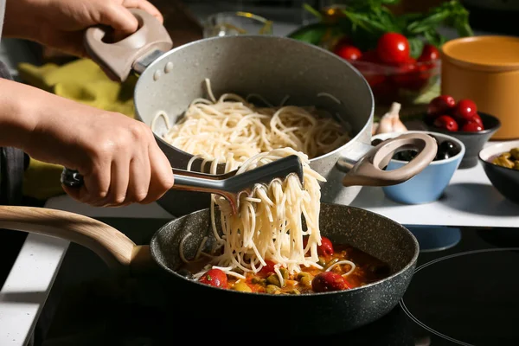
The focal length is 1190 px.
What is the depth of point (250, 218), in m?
1.092
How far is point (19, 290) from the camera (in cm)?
107.3
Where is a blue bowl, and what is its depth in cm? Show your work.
Location: (426, 177)
Endpoints: (389, 198), (464, 144)
Size in the image = √((464 − 389)² + (198 − 144)²) = 92 px
Real size ≈ 9.4 cm
Distance from the camera = focal length × real size ÷ size in the image = 1190 × 9.4 ÷ 92 = 121.6 cm
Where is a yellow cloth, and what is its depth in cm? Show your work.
Location: (77, 90)
Endpoints: (28, 195), (94, 64)
Size in the image = √((94 − 28)² + (195 − 64)²) = 147 px
Real size ≈ 17.9 cm
Distance from the camera = focal length × real size ÷ size in the image = 1190 × 17.9 ÷ 147 = 144.9 cm
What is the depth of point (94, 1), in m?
1.211
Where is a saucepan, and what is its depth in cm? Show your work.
Location: (264, 80)
Endpoints: (85, 43), (432, 155)
Size in the image = √((432 − 85)² + (155 − 43)²) = 365 px
Real size ≈ 38.8 cm
Distance from the camera = focal length × real size ÷ size in the image = 1190 × 38.8 ÷ 365 = 126.5 cm
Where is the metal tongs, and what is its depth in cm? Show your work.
Location: (221, 181)
Endpoints: (61, 182), (302, 176)
Size in the image = √((302 − 61)² + (182 − 176)²) = 241 px
Real size ≈ 21.5 cm
Distance from the camera = focal length × real size ÷ size in the image = 1190 × 21.5 ÷ 241 = 106.2 cm
